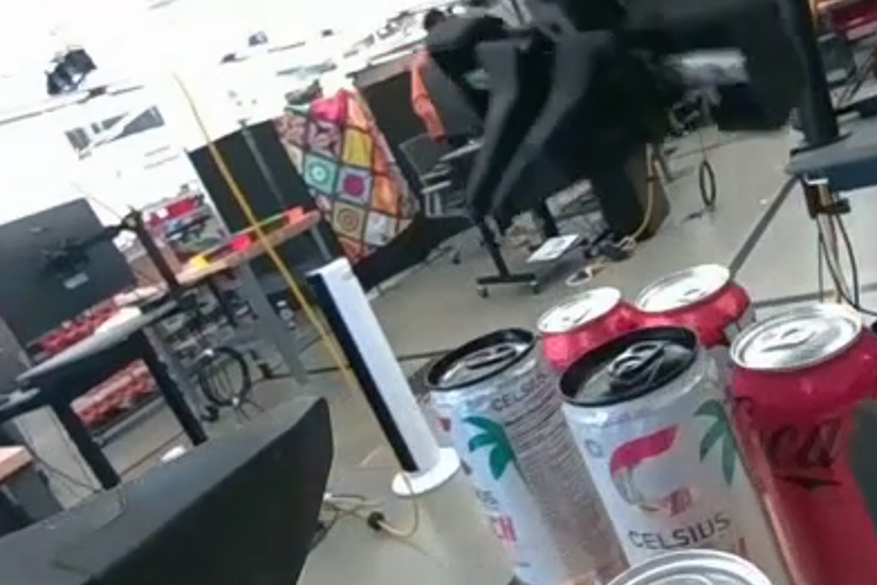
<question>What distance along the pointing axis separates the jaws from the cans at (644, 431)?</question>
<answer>0.114m</answer>
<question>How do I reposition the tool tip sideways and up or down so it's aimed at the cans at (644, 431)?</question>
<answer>right: 0.028m, down: 0.066m</answer>
